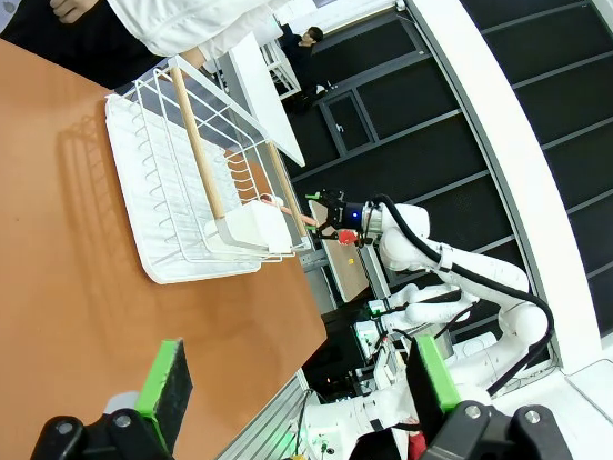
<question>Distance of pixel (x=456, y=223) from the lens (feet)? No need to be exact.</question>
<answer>Roughly 11 feet from the viewpoint.</answer>
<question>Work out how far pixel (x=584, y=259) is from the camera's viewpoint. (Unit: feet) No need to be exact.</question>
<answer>The camera is 10 feet from pixel (x=584, y=259).</answer>
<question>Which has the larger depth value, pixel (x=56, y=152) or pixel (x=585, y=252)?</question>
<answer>Probably pixel (x=585, y=252).</answer>
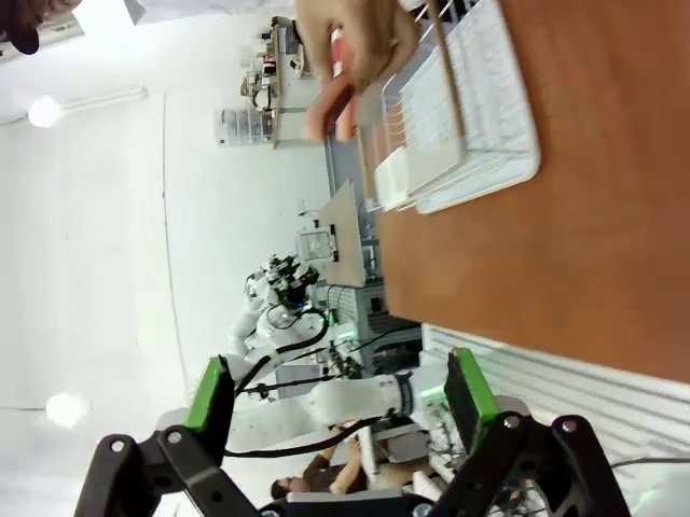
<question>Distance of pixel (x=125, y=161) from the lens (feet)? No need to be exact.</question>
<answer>Roughly 16 feet from the viewpoint.</answer>
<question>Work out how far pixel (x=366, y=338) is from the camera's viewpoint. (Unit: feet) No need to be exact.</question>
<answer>The camera is 7 feet from pixel (x=366, y=338).</answer>
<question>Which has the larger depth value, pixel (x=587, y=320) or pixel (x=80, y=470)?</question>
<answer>Probably pixel (x=80, y=470).</answer>
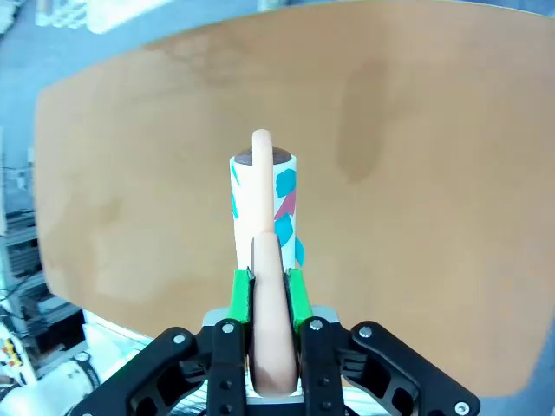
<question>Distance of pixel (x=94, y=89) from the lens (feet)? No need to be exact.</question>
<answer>Roughly 2 feet from the viewpoint.</answer>
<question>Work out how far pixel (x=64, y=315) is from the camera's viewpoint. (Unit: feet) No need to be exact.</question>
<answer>The camera is 6 feet from pixel (x=64, y=315).</answer>
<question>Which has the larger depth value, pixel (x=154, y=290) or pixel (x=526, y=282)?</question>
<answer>Probably pixel (x=154, y=290).</answer>
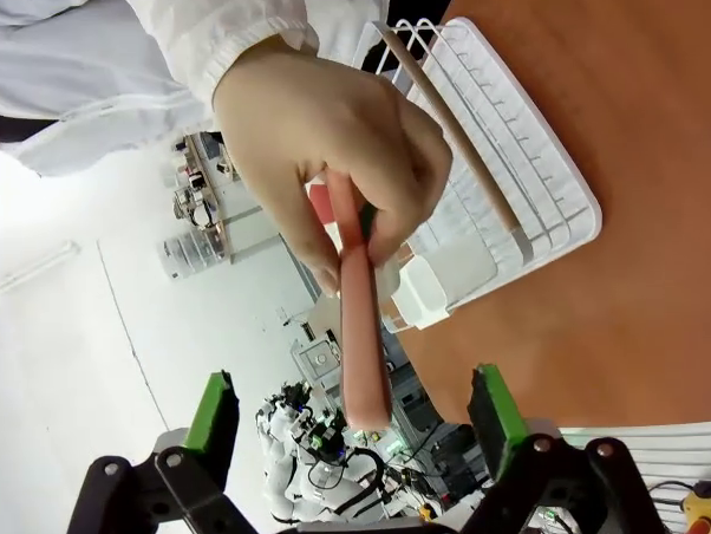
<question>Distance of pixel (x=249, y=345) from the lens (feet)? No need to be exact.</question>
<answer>Roughly 17 feet from the viewpoint.</answer>
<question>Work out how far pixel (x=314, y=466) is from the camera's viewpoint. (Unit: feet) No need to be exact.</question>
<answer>The camera is 3 feet from pixel (x=314, y=466).</answer>
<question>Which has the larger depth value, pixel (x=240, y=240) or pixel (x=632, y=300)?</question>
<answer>Probably pixel (x=240, y=240).</answer>
